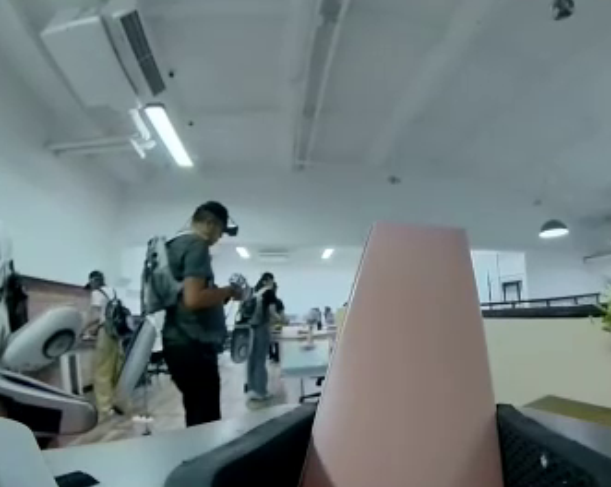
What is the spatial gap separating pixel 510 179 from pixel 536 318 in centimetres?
454.1

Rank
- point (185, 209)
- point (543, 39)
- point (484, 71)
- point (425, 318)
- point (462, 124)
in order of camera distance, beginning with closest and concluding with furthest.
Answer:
point (425, 318) < point (543, 39) < point (484, 71) < point (462, 124) < point (185, 209)

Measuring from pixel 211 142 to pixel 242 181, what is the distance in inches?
31.82

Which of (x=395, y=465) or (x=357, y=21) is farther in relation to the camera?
(x=357, y=21)

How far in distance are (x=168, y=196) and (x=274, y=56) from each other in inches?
111.29

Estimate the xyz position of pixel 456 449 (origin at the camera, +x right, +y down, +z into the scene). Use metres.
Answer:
(0.043, 0.065, 0.064)

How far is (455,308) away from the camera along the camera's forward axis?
9.5 centimetres

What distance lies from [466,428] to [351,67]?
10.757ft

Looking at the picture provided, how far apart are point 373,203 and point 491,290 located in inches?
124.28

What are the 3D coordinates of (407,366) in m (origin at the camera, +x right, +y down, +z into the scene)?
(0.033, 0.043, 0.085)

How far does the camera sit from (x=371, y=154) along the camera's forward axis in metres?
4.164

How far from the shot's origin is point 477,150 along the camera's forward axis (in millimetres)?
3537

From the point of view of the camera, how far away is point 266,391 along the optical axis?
10.737 feet

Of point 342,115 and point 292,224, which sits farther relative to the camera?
point 292,224

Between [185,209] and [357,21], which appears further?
[185,209]

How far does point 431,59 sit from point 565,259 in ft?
16.724

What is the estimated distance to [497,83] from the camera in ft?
7.878

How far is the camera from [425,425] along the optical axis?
72 millimetres

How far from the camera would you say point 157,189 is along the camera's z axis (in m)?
4.543

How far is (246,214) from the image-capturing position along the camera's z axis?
15.009 ft

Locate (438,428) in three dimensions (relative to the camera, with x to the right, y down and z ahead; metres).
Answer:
(0.039, 0.060, 0.070)

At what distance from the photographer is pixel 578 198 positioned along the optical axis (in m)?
3.666

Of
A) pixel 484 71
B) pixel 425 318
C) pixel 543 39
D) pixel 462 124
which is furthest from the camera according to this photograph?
pixel 462 124
